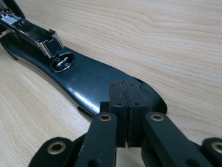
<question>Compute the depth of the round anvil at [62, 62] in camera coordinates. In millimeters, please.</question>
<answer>Depth: 155 mm.</answer>
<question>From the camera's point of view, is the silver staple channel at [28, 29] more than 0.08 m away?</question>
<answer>yes</answer>
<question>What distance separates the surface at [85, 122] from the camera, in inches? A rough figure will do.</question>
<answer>Around 5 in.</answer>
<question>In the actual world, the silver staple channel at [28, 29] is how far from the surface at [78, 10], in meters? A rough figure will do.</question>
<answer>They're about 0.13 m apart.</answer>
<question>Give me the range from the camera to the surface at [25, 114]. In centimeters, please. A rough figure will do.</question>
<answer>Its depth is about 14 cm.</answer>
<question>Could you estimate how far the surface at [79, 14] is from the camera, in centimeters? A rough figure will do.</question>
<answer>I'd say 25 cm.</answer>
